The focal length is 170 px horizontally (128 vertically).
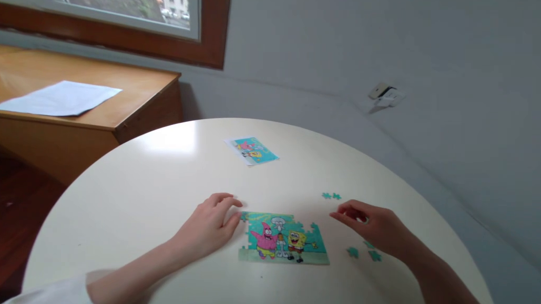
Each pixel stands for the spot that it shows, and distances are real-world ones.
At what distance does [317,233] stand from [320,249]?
0.110 ft

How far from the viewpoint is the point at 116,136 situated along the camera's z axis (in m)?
0.462

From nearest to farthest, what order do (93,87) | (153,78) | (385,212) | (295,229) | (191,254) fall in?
1. (191,254)
2. (385,212)
3. (295,229)
4. (93,87)
5. (153,78)

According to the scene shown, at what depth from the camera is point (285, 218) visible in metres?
0.307

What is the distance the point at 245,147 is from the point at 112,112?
1.499 ft

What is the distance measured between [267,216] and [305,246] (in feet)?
0.286

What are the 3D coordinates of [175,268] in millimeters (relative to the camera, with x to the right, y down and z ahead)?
(-106, 175, 156)

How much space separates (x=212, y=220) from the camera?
7.84 inches

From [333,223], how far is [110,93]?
886 millimetres

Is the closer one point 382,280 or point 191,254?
point 191,254

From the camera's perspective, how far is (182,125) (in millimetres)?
496

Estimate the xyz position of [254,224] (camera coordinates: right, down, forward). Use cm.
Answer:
(-2.7, 17.0, 28.0)

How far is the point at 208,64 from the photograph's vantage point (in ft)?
3.274

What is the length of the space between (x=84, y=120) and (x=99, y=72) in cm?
54.7

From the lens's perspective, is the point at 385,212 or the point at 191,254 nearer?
the point at 191,254

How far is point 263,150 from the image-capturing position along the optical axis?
480mm

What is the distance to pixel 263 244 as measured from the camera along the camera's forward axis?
25.4cm

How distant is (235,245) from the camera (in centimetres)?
23.9

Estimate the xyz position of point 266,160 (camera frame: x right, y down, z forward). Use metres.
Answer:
(-0.013, 0.029, 0.447)

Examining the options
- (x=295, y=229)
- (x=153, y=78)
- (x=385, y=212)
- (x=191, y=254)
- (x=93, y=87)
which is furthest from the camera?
(x=153, y=78)

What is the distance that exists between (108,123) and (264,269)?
0.616m

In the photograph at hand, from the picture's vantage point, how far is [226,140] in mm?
472

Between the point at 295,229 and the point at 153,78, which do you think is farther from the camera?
the point at 153,78
